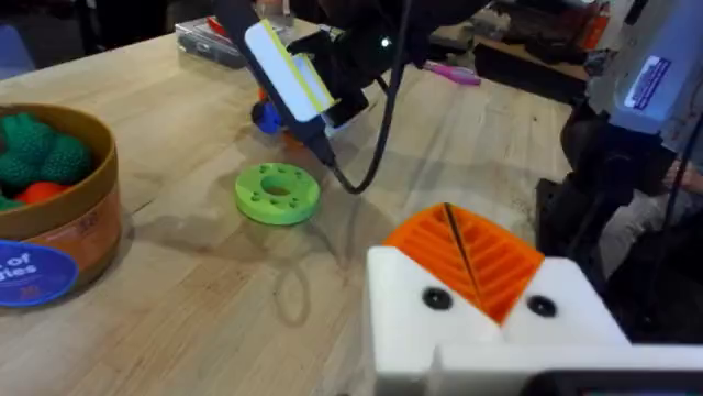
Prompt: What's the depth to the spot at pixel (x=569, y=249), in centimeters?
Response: 43.1cm.

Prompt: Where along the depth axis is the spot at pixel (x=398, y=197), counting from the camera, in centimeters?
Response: 48.6cm.

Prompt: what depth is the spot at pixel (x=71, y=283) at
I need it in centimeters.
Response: 29.5cm.

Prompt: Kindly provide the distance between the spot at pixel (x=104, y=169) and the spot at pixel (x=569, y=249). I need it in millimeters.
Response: 441mm.

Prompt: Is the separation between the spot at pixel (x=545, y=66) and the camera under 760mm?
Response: No.

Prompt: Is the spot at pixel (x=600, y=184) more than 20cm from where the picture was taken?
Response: Yes.

